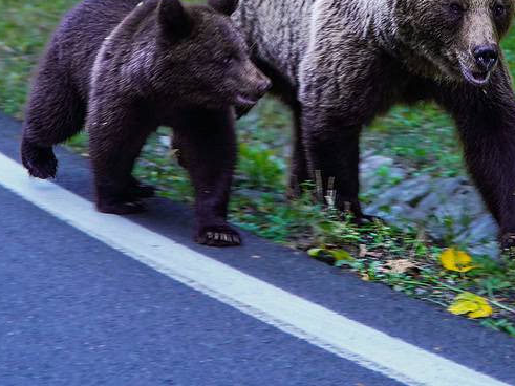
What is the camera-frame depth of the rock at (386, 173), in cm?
695.3
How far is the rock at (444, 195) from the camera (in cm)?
651.6
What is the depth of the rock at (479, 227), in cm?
596.5
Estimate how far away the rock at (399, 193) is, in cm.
662.9
